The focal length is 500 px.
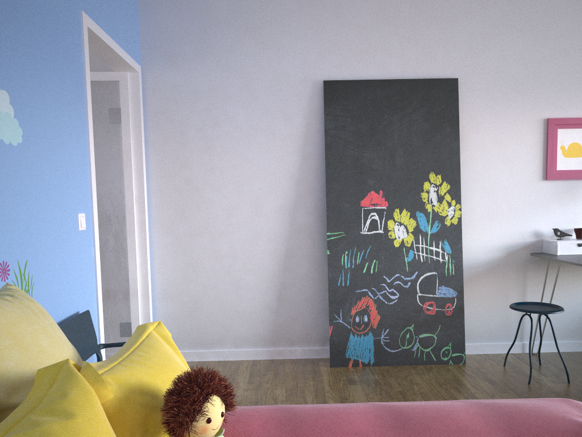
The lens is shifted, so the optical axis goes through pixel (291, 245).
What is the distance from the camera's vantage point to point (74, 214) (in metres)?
2.37

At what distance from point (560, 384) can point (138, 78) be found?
3405 mm

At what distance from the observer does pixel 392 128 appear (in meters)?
3.56

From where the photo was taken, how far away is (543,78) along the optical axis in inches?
142

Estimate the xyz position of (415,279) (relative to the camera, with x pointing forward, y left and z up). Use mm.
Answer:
(3547, -879, -235)

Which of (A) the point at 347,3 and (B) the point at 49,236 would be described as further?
(A) the point at 347,3

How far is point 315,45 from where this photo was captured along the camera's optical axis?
3.56 m

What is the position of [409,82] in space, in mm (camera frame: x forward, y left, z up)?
(3562, -839, 1156)

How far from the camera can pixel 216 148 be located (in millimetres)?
3616

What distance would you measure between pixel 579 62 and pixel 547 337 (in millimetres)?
2009

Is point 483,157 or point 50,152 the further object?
point 483,157

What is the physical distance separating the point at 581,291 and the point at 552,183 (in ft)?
2.74

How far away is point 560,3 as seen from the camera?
11.7 ft

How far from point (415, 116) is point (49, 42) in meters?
2.38

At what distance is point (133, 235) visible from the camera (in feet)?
11.6

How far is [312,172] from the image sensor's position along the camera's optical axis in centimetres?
364

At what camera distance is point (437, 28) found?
3.57 metres

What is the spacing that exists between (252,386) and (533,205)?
240 cm

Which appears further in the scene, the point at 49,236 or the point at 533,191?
the point at 533,191

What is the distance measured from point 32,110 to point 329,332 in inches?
91.3

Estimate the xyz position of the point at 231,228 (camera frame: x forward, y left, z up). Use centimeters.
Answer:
(367, 43, 13)
